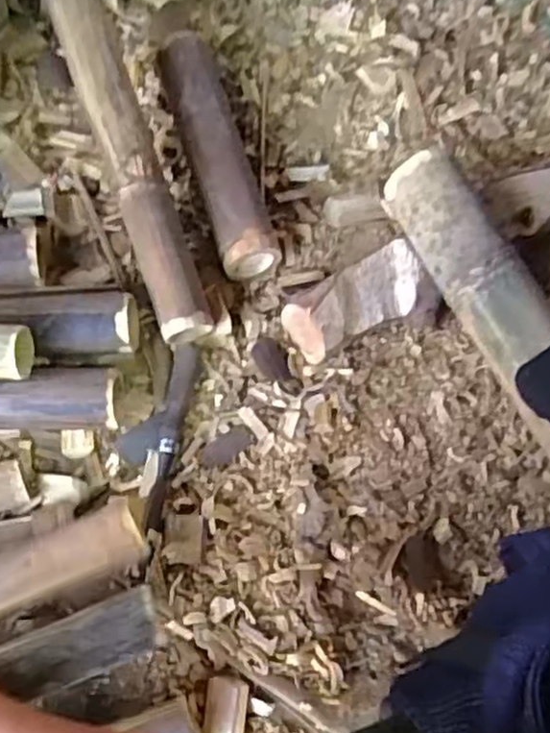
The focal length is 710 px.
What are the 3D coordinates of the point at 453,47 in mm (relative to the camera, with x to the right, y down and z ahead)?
(192, -339, 927)

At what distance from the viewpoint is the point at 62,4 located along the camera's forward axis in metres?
0.720

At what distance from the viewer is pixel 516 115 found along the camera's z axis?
2.979 feet

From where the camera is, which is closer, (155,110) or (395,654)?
(395,654)

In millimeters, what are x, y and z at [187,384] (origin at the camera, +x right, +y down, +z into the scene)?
(-86, 22, 703)

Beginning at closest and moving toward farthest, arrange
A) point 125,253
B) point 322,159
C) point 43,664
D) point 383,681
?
1. point 43,664
2. point 383,681
3. point 125,253
4. point 322,159

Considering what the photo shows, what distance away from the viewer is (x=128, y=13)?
0.902m

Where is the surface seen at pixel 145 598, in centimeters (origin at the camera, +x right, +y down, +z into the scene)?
(-10.8, 19.4, 56.3)

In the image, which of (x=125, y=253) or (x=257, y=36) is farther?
(x=257, y=36)

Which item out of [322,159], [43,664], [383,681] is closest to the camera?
[43,664]

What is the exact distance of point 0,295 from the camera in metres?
0.708

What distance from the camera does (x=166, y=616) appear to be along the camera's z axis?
63.4cm

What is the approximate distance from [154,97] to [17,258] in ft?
0.881

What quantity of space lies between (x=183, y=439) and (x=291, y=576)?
17.2cm

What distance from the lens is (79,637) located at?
536mm

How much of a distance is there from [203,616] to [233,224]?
1.273 ft

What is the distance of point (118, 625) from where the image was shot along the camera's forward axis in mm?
545

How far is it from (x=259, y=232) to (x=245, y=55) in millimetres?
261

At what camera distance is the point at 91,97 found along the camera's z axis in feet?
2.406

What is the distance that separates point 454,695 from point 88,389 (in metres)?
0.410

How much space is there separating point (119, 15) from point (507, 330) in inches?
22.19

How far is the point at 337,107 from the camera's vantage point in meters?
0.888

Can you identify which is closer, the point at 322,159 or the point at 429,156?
the point at 429,156
